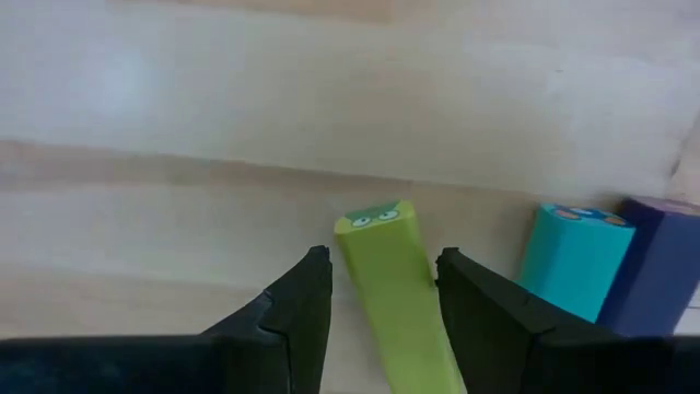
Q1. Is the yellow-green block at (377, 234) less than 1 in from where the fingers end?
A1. Yes.

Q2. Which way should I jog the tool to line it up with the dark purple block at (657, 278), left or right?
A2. Right.

